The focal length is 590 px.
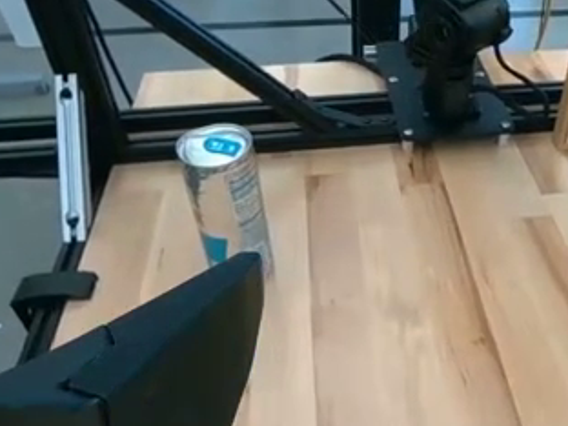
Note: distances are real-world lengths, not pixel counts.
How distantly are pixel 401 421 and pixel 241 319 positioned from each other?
13.45 inches

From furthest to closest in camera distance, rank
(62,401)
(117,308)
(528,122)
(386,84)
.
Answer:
(386,84)
(528,122)
(117,308)
(62,401)

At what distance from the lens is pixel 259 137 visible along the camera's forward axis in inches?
24.82

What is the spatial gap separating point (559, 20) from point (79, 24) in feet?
8.227

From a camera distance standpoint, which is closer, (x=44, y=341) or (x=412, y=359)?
(x=412, y=359)

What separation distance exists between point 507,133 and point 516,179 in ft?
0.245

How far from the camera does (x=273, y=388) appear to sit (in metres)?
0.437

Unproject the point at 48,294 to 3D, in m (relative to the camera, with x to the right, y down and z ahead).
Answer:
(-0.182, 0.063, 0.514)

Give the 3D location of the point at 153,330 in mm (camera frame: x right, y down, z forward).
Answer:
(-16, 14, 79)

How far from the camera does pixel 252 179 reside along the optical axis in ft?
1.439

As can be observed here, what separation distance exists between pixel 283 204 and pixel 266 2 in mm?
2400

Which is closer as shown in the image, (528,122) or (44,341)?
(44,341)

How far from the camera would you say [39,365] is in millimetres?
73

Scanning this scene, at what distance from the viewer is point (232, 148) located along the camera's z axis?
0.426 m

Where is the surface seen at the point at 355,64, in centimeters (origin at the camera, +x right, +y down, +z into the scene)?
(9.3, -19.1, 74.9)

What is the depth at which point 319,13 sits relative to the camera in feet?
8.711

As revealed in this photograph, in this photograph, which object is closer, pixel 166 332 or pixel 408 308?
pixel 166 332

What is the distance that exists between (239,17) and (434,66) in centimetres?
224.8

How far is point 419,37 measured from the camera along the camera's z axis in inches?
22.46

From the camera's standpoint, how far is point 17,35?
2578mm

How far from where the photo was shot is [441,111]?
603 millimetres

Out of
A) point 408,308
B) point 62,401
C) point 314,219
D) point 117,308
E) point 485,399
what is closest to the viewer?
point 62,401

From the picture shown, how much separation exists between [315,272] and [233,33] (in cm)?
220.3
